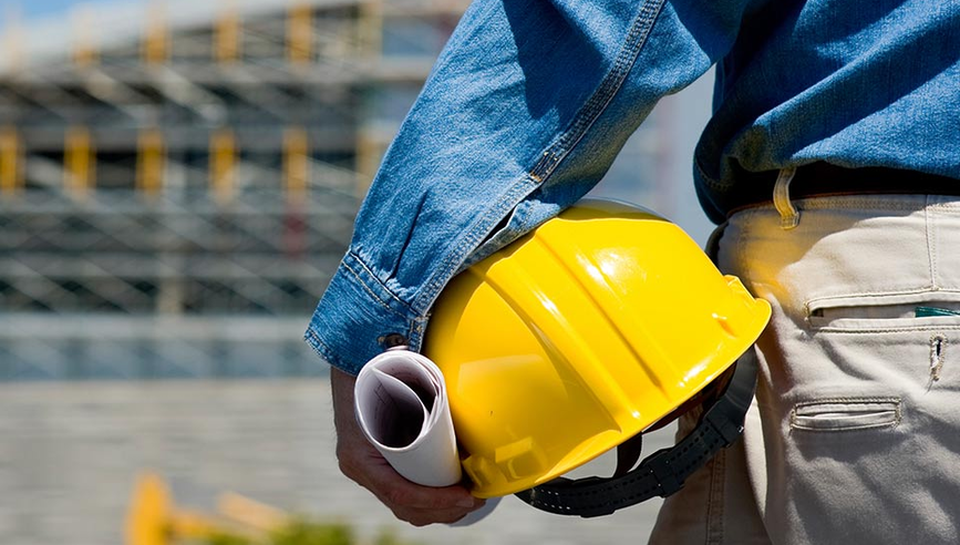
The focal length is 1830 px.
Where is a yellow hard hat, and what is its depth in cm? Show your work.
Position in the image: (582, 342)
Opposite edges: (453, 412), (715, 269)
Size in the image = √((715 − 453)² + (412 − 269)²) = 298 px
Real size ≈ 23.7 cm
Depth = focal length × real size / size in the image = 1830 × 23.7 / 298 = 145.5 cm
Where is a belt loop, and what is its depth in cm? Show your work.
Position in the image: (784, 199)
Opposite edges: (782, 168), (787, 229)
Size in the image = √((787 − 782)² + (229 − 168)²) = 61 px
Real size ≈ 5.0 cm
Depth = focal length × real size / size in the image = 1830 × 5.0 / 61 = 150.0 cm
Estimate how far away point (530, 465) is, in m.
1.47
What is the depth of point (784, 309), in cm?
151.0
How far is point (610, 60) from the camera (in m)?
1.41
